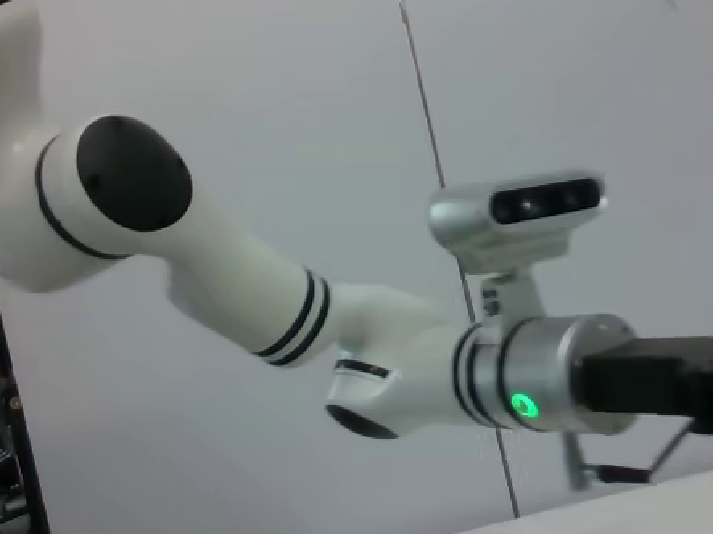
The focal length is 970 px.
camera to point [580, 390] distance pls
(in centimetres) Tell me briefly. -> Relative to the camera, point [580, 390] sits at a depth of 49.3 cm.
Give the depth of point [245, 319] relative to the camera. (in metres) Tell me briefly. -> Point [245, 319] lies at roughly 0.552 m from the camera.
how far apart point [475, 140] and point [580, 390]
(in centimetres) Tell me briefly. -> The Euclidean distance from point [475, 140] to point [580, 390] measures 43.0 cm.
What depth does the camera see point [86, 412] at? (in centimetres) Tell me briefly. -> Point [86, 412] has a depth from the camera of 87.0 cm.
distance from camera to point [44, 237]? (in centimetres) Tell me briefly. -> The depth of point [44, 237] is 49.9 cm.
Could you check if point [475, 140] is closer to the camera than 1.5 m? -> Yes
